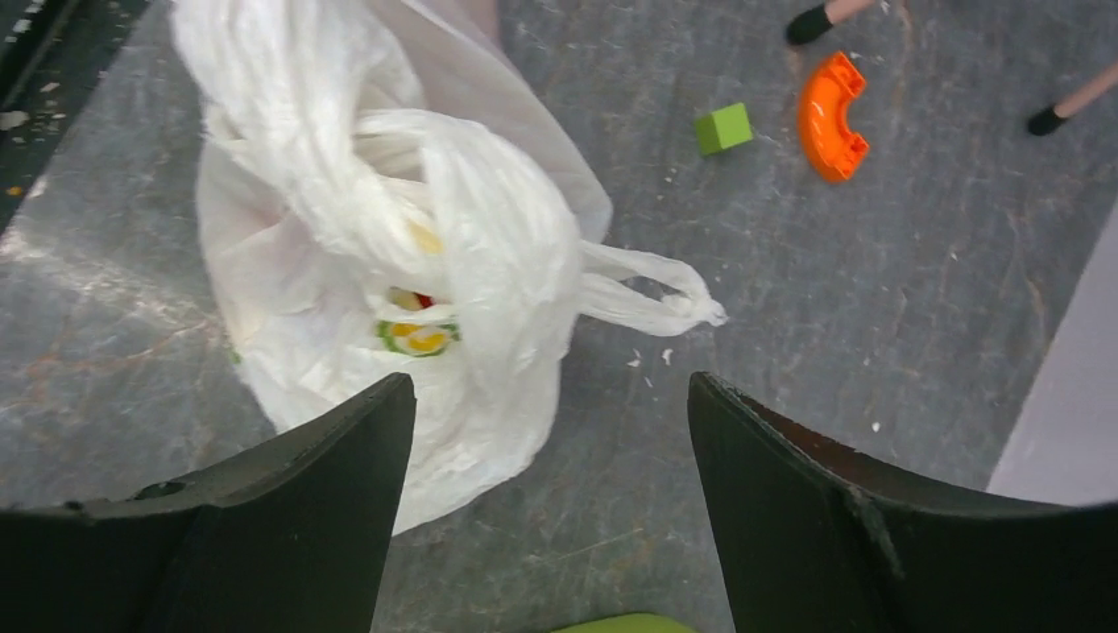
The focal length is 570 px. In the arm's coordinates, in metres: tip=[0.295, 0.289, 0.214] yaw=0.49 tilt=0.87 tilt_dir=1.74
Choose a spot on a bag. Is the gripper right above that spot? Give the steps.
Bag: at (397, 178)
Going straight down, the gripper lands at: (527, 371)
Offset right in the picture ≈ -0.036 m
Offset up in the picture ≈ 0.056 m
Picture right, in the arm's axes = (cos(yaw), sin(yaw)) = (cos(0.49), sin(0.49)) = (0.882, 0.471)
Picture up, in the arm's axes = (-sin(yaw), cos(yaw)) = (-0.471, 0.882)
Move = offset right * picture right + offset up * picture up = -0.036 * (0.882, 0.471) + 0.056 * (-0.471, 0.882) = (-0.058, 0.032) m
Goal = tip + move = (0.295, 0.289) + (-0.058, 0.032) = (0.237, 0.321) m
Distance to move = sqrt((-0.058)^2 + 0.032^2) = 0.066 m
Lined up (within 0.02 m)? 0.066 >= 0.02, so no
